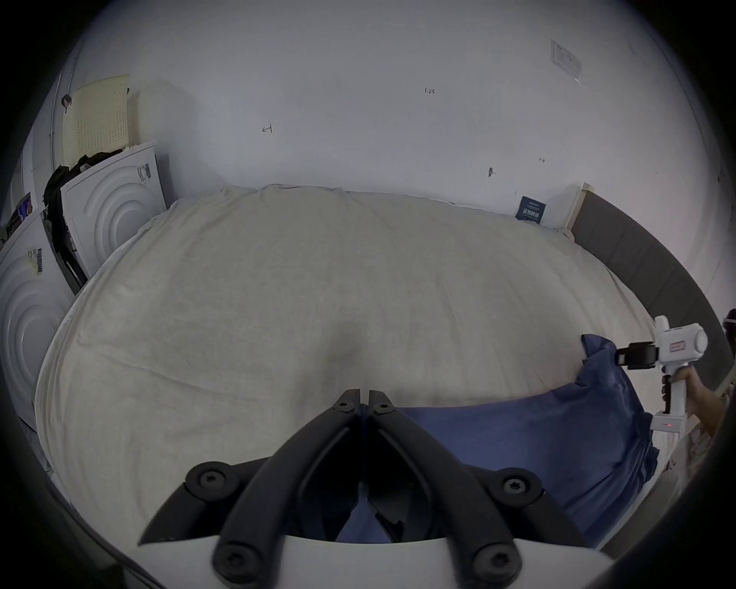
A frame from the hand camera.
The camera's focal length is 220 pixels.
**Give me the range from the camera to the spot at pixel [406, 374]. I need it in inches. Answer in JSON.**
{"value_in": 9.8}

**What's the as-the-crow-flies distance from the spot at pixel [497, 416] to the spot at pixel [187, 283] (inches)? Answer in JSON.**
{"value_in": 20.9}

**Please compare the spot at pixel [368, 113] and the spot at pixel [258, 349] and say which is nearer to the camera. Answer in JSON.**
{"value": "spot at pixel [258, 349]"}

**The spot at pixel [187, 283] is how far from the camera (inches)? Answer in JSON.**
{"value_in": 12.5}

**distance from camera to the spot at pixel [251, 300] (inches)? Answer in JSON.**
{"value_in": 12.2}

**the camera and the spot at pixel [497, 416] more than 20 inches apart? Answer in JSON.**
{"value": false}

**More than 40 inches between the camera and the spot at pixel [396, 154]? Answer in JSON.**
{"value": false}

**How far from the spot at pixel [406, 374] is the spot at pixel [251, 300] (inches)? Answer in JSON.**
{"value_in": 10.0}

